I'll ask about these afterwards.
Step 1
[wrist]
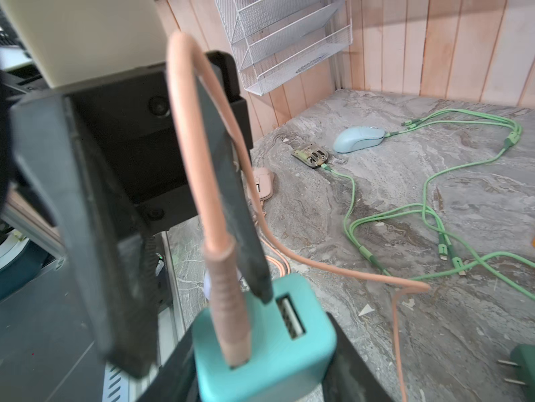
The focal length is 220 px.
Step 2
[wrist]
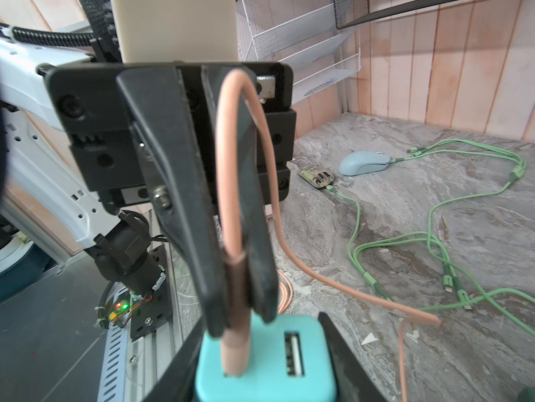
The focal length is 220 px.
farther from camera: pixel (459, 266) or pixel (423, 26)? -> pixel (423, 26)
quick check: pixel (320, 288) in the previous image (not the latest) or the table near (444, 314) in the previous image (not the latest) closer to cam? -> the table near (444, 314) in the previous image (not the latest)
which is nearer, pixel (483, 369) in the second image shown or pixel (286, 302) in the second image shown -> pixel (483, 369) in the second image shown
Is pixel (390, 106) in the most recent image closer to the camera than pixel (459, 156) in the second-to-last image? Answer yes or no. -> no
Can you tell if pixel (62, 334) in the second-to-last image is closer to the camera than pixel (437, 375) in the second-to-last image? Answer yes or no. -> no
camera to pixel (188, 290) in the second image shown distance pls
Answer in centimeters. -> 41.9 centimetres
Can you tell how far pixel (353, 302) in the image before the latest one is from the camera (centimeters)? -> 29.2 centimetres
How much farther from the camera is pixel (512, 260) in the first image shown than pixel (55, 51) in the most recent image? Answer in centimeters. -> 6.5 centimetres
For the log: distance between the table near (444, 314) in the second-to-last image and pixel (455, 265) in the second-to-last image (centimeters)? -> 6.0 centimetres
